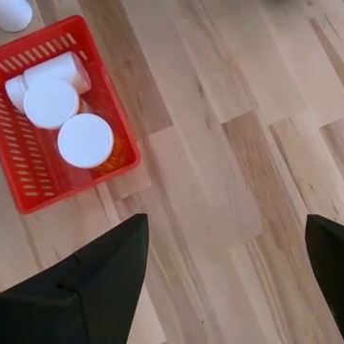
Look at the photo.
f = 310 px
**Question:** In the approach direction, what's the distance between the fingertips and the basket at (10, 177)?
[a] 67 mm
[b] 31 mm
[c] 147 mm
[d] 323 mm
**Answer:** c

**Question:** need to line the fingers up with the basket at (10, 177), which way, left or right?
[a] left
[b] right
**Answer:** a

